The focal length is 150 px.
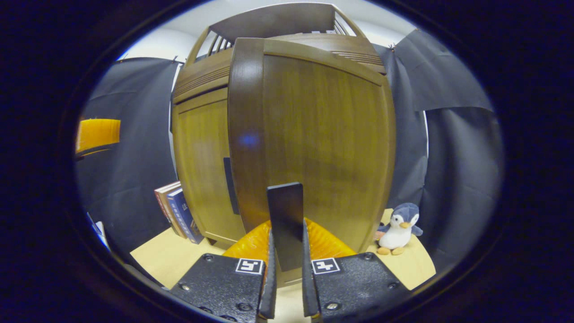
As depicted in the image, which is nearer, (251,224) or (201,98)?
(251,224)

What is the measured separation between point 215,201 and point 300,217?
32.6 cm

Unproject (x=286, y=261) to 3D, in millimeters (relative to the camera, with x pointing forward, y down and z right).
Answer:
(121, 116, -1)

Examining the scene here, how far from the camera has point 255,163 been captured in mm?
139

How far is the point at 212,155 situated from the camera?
314mm

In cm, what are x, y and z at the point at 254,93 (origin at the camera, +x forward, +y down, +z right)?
(12.2, -8.0, -3.2)

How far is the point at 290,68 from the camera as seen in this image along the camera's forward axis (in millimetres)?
126

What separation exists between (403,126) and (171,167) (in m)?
1.580

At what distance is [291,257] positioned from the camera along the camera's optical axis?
0.120m

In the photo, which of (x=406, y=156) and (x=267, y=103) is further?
(x=406, y=156)

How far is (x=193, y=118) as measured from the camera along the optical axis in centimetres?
29.5

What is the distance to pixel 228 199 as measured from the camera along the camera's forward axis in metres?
0.349

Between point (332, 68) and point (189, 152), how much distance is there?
383mm

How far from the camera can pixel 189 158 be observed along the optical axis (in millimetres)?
328

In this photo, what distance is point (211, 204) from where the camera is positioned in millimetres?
366

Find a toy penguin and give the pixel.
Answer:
(397, 231)

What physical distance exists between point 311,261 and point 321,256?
0.041 feet
